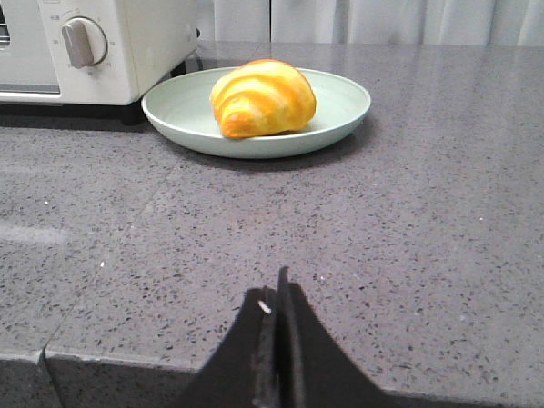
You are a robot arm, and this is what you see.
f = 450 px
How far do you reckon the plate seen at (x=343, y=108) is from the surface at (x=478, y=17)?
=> 401 mm or so.
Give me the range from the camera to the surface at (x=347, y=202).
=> Estimated at 290 mm.
